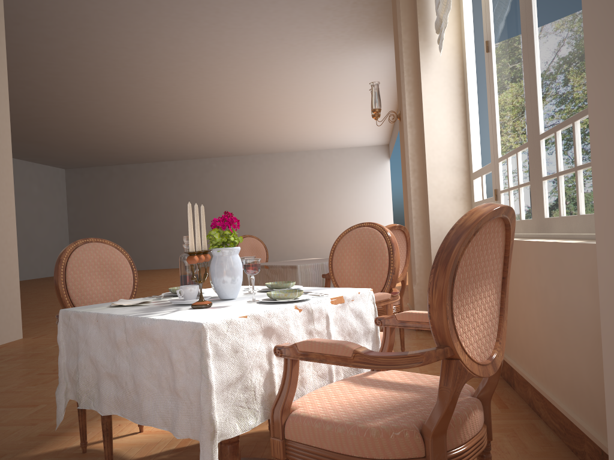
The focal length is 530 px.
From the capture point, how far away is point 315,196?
19210 millimetres

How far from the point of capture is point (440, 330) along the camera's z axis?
115 cm

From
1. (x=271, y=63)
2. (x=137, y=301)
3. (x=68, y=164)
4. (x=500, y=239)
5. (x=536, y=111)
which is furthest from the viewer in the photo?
(x=68, y=164)

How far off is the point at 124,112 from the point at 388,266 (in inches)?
444

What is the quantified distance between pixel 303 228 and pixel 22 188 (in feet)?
31.3

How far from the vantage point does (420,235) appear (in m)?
4.64

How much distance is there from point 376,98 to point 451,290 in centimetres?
395

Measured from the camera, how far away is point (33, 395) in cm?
328

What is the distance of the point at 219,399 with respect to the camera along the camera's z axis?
53.0 inches

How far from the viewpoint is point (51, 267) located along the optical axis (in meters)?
19.0

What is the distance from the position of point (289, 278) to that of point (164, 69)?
270 inches

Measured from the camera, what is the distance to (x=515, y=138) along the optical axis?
3082 millimetres

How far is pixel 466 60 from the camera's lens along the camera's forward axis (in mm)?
4290

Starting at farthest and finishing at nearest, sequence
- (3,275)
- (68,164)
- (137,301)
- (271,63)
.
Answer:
1. (68,164)
2. (271,63)
3. (3,275)
4. (137,301)

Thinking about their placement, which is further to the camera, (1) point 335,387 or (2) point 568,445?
(2) point 568,445

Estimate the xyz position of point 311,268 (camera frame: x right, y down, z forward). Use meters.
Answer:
(0.03, 0.23, 3.90)

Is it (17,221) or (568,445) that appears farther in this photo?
(17,221)

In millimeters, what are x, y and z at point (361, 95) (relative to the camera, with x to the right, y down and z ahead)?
(1225, -3185, 12001)

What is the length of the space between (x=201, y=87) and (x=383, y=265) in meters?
9.15

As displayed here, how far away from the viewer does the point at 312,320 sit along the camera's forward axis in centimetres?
163

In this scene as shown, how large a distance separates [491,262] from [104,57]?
8.78m

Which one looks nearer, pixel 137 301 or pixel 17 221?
pixel 137 301

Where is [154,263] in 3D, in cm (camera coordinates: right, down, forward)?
(-571, 100, 1989)
